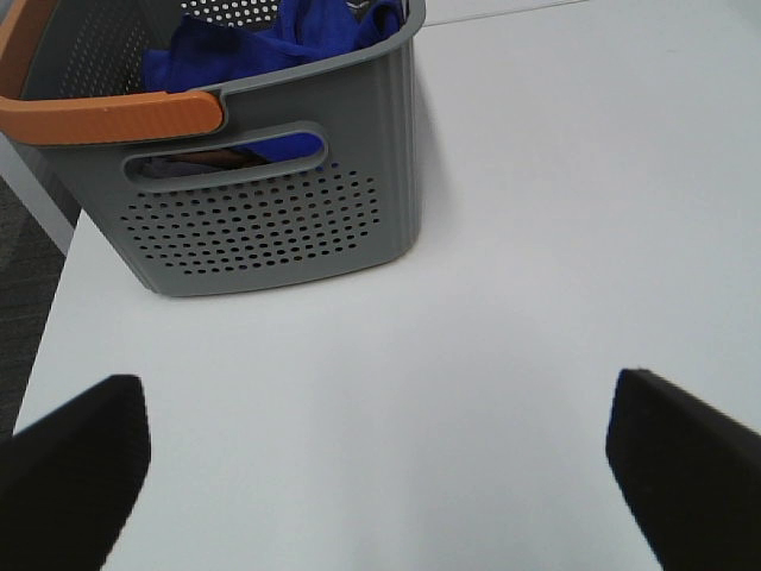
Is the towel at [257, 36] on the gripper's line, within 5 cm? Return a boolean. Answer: false
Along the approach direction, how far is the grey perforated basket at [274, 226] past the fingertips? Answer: 28.3 cm
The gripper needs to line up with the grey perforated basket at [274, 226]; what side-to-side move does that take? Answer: left by 6.7 cm
